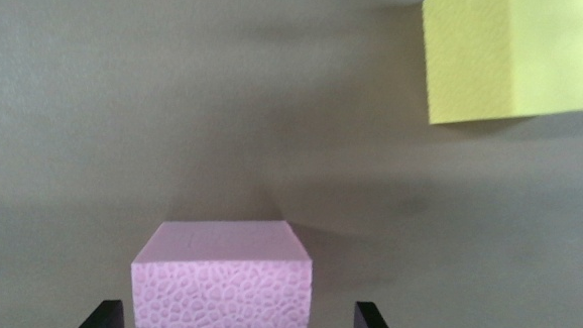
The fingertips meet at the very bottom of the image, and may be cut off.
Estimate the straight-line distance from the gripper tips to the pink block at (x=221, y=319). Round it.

The gap is 4cm.

